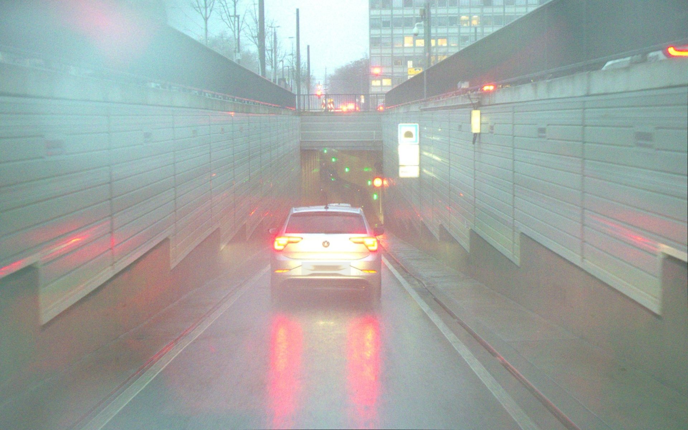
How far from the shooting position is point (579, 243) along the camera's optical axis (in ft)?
44.1

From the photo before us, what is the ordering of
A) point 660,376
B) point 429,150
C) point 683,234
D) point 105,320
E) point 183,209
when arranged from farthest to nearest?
point 429,150 > point 183,209 > point 105,320 > point 660,376 > point 683,234

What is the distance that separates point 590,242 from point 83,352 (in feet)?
17.5

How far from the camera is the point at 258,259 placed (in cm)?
1768

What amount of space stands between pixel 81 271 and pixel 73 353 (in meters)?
0.81

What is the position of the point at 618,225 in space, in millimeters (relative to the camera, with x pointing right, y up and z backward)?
(2574, -134, -11406)

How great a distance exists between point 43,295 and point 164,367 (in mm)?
1812

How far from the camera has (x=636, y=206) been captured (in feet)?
35.0

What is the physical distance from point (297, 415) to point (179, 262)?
109 inches

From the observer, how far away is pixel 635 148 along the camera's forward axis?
35.1 feet

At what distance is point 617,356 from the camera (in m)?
11.5

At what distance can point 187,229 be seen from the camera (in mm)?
17893

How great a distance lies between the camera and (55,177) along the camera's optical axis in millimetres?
9748

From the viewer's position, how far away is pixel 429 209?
122 ft

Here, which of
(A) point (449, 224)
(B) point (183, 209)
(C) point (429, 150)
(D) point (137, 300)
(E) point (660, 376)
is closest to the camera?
(E) point (660, 376)

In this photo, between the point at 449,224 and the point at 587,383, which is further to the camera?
the point at 449,224

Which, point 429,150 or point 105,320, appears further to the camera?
point 429,150

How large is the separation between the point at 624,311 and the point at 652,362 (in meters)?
1.07

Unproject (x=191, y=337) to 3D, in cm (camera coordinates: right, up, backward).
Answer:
(-160, -134, -1308)

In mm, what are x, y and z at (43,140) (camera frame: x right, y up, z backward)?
(-2277, 533, -9380)

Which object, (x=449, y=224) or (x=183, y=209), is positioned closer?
(x=183, y=209)

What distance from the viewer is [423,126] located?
3716 cm

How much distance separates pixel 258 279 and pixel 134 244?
452cm
